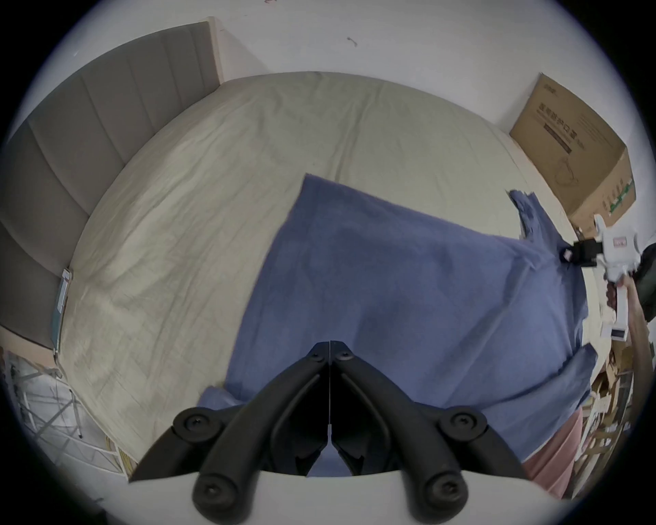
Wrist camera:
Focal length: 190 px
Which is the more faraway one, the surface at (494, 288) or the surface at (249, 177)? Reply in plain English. The farther one is the surface at (249, 177).
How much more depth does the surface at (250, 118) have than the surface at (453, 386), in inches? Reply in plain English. by 6.9 in
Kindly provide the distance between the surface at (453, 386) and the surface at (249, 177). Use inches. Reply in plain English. Approximately 13.0 in.
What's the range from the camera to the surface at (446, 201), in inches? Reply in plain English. It's 9.2 in away.
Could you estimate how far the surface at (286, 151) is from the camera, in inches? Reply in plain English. The depth is 9.9 in.
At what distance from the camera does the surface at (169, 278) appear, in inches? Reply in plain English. It's 6.4 in away.
